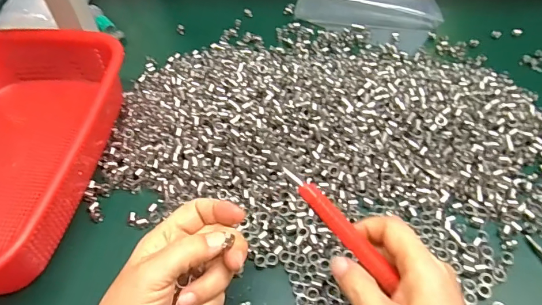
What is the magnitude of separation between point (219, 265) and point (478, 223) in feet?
0.785

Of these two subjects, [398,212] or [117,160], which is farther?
[117,160]

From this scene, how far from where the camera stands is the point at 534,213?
0.365 meters

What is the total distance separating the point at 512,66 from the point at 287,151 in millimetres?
349

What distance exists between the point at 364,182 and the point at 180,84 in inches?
9.36

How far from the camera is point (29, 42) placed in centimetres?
47.7

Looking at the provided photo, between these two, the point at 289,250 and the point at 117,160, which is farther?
the point at 117,160

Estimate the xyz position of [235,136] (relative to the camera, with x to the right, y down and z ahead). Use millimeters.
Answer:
(-35, -17, 401)

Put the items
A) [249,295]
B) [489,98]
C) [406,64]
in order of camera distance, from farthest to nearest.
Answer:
1. [406,64]
2. [489,98]
3. [249,295]

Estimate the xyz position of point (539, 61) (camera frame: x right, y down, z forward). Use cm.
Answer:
(35.2, -11.9, 50.4)

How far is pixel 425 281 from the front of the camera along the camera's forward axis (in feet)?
0.786

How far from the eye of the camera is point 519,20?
1.911 ft

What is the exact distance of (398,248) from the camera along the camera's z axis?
25.8 cm

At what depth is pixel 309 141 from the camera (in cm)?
40.0

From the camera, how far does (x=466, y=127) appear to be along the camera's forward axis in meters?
0.395

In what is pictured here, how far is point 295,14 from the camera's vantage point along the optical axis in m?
0.594

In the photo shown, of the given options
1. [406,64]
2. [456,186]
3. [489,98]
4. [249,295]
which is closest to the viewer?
[249,295]

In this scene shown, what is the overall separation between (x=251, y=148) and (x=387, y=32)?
0.974 ft

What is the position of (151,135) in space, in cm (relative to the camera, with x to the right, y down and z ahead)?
(-12.5, -1.9, 42.4)

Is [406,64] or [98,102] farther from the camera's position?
[406,64]

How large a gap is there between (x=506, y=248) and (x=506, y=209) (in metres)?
0.039

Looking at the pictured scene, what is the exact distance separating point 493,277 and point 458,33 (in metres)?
0.380

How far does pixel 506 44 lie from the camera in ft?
1.777
